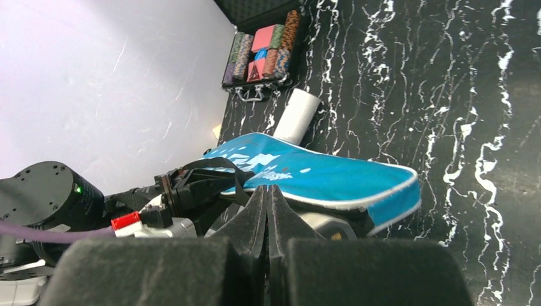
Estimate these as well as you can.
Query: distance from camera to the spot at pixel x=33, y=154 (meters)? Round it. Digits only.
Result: 0.64
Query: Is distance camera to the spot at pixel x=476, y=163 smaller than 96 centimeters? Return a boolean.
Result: true
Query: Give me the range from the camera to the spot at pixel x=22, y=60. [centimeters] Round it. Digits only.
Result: 62
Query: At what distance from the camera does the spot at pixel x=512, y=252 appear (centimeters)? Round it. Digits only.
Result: 34
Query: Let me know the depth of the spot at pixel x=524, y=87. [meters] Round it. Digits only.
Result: 0.37
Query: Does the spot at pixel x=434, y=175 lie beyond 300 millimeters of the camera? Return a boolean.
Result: true
